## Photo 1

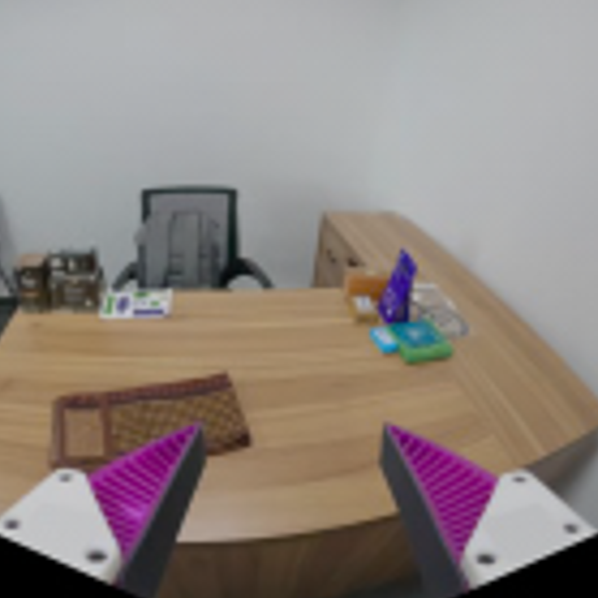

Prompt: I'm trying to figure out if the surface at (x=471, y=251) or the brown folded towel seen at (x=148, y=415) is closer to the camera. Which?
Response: The brown folded towel seen at (x=148, y=415).

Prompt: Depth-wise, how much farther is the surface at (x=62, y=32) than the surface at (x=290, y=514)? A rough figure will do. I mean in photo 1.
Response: 0.8 m.

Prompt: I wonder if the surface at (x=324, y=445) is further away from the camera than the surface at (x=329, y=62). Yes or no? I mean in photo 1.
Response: No.

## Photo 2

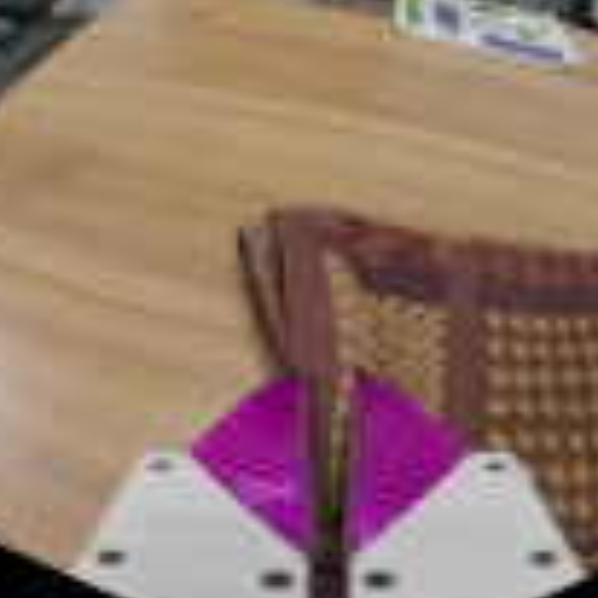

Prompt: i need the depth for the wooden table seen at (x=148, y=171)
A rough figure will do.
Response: 0.3 m.

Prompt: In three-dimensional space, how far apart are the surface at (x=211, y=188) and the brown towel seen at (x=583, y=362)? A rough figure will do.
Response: 0.2 m.

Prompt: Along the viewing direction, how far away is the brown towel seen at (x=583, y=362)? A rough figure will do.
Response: 0.2 m.

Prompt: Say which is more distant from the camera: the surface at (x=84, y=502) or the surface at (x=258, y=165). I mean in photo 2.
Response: The surface at (x=258, y=165).

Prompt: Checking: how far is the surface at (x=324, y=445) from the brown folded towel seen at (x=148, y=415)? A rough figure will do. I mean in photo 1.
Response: 0.3 m.

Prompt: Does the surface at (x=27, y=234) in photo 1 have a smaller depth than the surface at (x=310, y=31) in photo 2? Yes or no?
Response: No.

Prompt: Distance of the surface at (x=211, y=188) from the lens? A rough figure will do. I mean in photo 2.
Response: 0.3 m.

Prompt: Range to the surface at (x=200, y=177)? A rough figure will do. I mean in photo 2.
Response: 0.3 m.

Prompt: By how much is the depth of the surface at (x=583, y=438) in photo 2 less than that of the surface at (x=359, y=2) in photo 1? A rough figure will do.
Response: 1.4 m.

